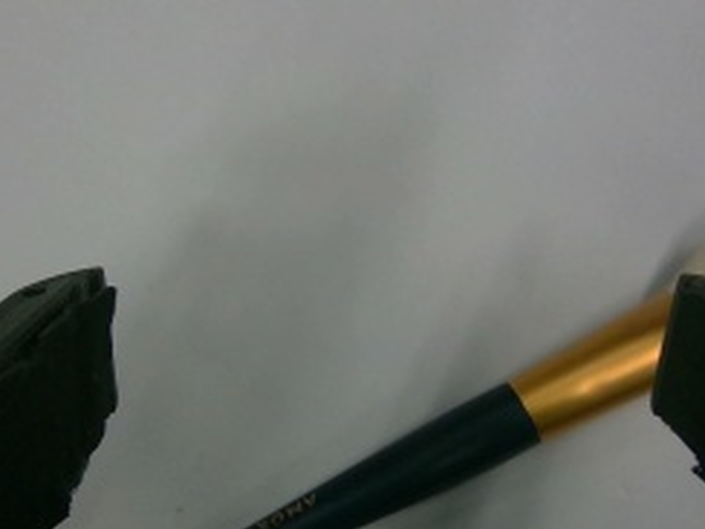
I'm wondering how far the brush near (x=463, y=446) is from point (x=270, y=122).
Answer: That's roughly 10.9 cm.
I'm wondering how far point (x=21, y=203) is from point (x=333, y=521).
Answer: That's roughly 13.6 cm.
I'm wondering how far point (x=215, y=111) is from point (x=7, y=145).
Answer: That's roughly 7.1 cm.
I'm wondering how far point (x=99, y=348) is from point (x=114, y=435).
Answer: That's roughly 9.4 cm.
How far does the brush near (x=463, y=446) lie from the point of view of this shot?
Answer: Its depth is about 14.8 cm.
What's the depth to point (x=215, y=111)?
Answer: I'd say 19.3 cm.
